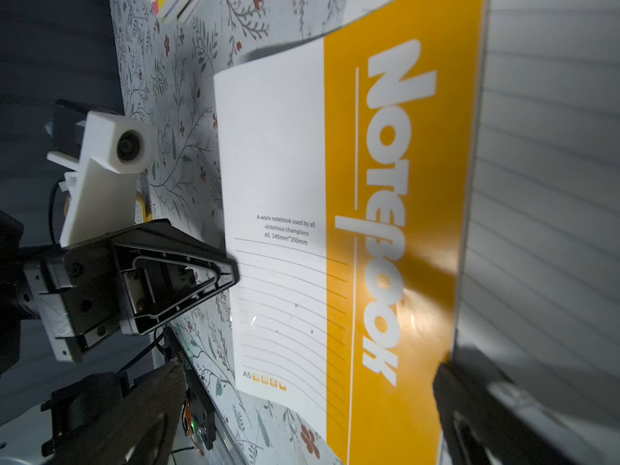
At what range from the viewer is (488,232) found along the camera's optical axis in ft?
0.264

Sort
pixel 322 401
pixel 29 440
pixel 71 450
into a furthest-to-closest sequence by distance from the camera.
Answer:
1. pixel 29 440
2. pixel 322 401
3. pixel 71 450

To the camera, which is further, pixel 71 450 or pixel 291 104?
pixel 291 104

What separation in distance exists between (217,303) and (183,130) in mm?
168

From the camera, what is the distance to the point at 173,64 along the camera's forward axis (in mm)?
258

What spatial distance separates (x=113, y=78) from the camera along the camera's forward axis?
1.593 ft

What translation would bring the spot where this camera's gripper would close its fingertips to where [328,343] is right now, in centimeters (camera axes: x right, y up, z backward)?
(0.9, -0.7, -4.8)

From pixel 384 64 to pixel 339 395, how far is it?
0.490ft

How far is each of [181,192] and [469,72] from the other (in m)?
0.296

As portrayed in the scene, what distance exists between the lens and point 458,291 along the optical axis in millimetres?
90

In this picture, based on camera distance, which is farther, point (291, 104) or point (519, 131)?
point (291, 104)

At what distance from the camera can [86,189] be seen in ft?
0.515

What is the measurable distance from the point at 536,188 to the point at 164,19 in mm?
336

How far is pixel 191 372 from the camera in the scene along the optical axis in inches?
14.76

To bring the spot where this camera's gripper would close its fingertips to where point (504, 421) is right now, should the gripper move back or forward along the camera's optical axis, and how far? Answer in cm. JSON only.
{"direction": "back", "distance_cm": 2.9}

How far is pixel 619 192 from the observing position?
6.0cm

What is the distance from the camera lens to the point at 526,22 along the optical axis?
0.218 ft

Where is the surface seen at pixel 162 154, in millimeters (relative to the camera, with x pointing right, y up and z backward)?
(-188, 93, -332)

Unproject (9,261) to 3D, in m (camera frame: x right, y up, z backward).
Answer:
(-0.199, -0.018, -0.173)

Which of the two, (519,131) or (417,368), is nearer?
(519,131)

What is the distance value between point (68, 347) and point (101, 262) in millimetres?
45

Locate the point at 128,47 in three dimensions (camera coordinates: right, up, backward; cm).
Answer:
(-26.5, 25.2, -37.8)

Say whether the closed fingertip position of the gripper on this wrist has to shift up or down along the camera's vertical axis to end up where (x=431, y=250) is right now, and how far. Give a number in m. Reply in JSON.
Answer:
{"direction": "up", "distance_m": 0.043}

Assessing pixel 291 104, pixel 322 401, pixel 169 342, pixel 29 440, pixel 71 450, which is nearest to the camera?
pixel 71 450

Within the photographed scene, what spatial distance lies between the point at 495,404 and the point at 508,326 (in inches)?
0.86

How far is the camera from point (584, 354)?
6.9 cm

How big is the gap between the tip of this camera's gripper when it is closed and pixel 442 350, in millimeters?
49
